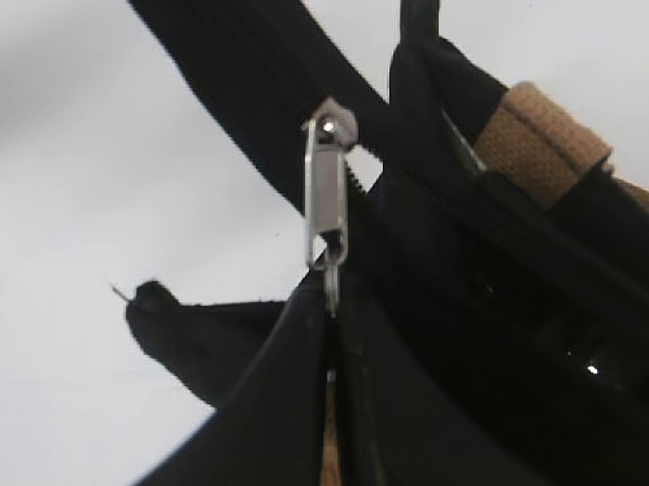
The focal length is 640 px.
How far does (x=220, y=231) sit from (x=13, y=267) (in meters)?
0.111

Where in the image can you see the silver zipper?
(327, 185)

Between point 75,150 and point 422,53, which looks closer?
point 422,53

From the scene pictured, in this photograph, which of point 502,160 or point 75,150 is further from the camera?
point 75,150

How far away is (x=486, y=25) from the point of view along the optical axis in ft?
1.108

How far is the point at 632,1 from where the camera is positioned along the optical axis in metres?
0.330

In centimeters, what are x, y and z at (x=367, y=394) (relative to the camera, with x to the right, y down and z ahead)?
(0.6, 2.0, 8.3)

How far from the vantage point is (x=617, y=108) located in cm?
31.8

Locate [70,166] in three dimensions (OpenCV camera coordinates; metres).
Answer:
(-0.138, -0.042, 0.350)

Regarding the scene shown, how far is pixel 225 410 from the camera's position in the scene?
81mm

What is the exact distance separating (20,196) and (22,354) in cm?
8.5

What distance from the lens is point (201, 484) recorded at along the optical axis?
2.54 inches

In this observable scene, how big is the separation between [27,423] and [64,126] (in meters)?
0.156

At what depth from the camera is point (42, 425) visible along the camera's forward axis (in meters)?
0.320

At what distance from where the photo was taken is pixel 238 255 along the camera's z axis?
0.326m

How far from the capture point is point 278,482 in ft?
0.212

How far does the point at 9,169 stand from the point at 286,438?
1.094 ft

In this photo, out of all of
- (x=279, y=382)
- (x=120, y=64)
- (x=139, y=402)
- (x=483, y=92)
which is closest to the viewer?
(x=279, y=382)
